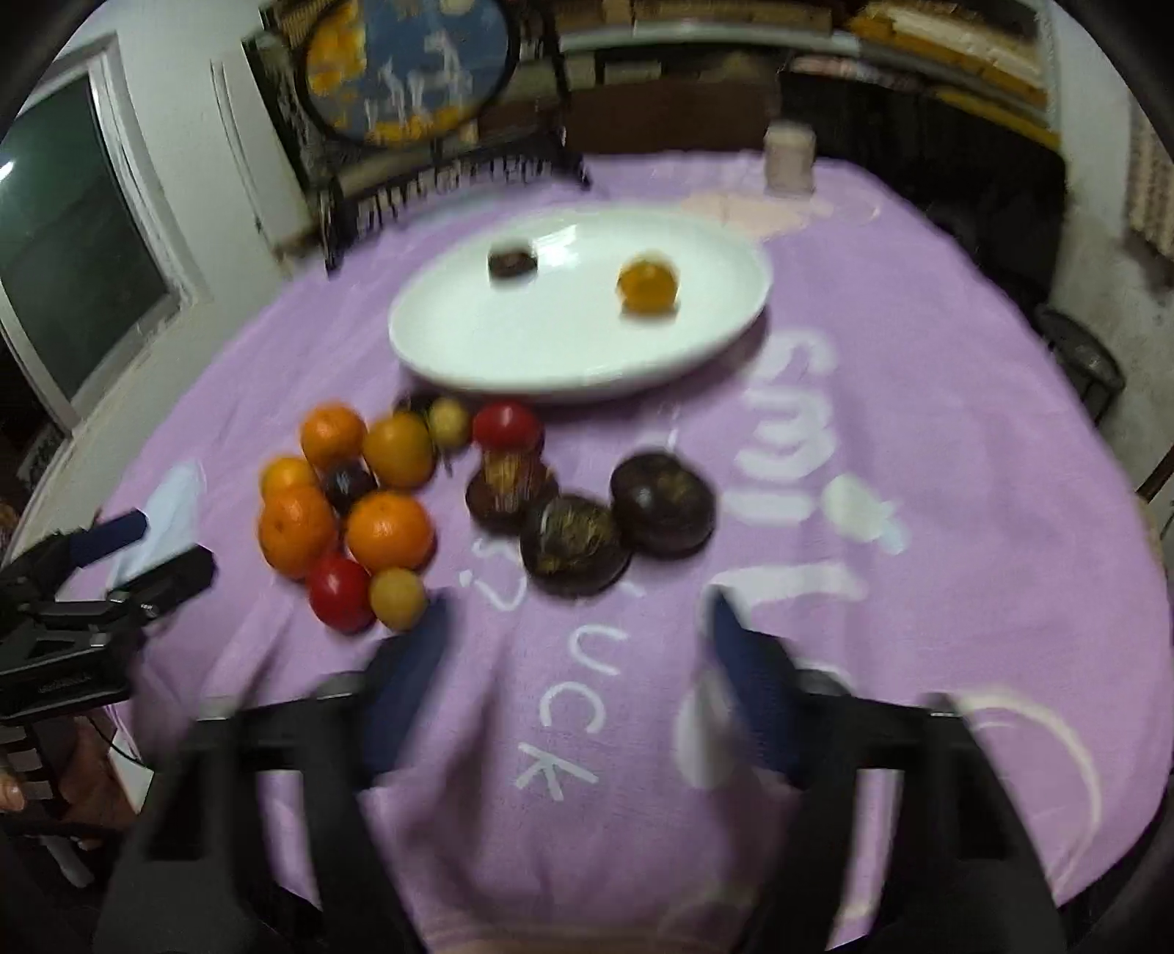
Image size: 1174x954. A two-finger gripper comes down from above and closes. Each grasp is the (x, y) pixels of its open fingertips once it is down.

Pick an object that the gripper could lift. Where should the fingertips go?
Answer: [[511, 575], [716, 481]]

